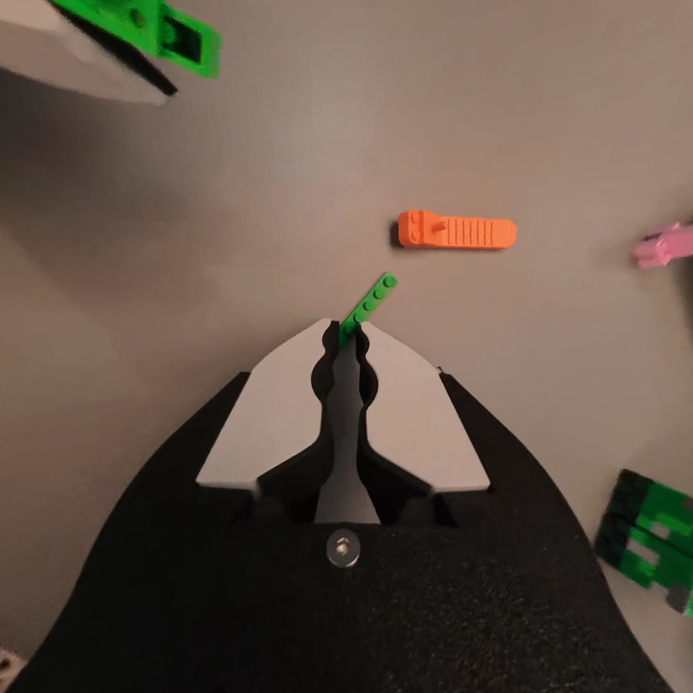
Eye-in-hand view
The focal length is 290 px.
In the depth comparison of the surface at (493,197) and the surface at (359,30), the closer one is the surface at (359,30).
Measured from the camera, the surface at (412,337) is 6.3 in away.
Of the surface at (395,52) and the surface at (644,361), the more distant from the viewpoint is the surface at (644,361).
The direct distance between the surface at (359,30) and the surface at (412,337) works out to 5.8 in.
From the lens, the surface at (592,435) is about 8.1 in away.
Relative to the camera, the surface at (587,195) sits at a depth of 7.2 in.
